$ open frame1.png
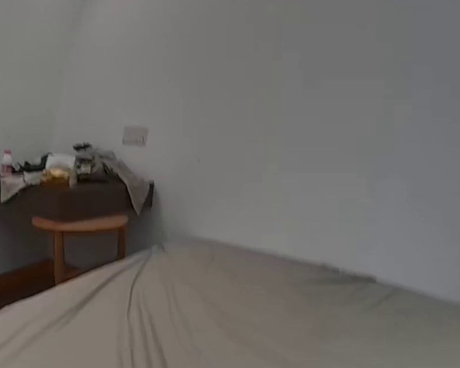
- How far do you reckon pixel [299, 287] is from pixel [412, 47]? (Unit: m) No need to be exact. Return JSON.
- {"value_m": 1.2}
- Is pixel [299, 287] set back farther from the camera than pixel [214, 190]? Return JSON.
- {"value": false}
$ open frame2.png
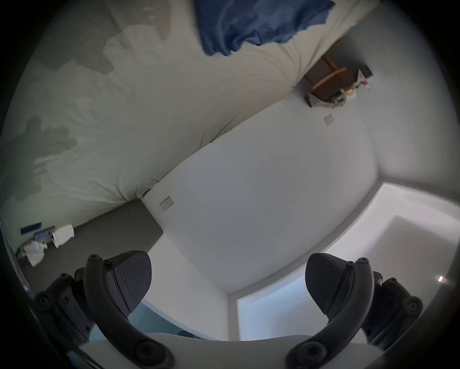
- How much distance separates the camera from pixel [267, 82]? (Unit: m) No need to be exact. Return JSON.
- {"value_m": 0.7}
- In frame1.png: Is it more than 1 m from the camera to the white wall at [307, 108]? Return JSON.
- {"value": true}
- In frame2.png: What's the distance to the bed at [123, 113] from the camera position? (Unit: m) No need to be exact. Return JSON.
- {"value_m": 0.3}
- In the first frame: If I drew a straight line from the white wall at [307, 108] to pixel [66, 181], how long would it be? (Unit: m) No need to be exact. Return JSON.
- {"value_m": 1.1}
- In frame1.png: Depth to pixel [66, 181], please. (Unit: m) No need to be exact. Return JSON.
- {"value_m": 1.4}
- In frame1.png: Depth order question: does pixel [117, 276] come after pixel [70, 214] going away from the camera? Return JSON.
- {"value": false}
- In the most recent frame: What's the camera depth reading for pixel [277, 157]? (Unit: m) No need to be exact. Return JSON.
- {"value_m": 1.4}
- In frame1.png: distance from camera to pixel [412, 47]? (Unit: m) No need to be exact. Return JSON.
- {"value_m": 1.3}
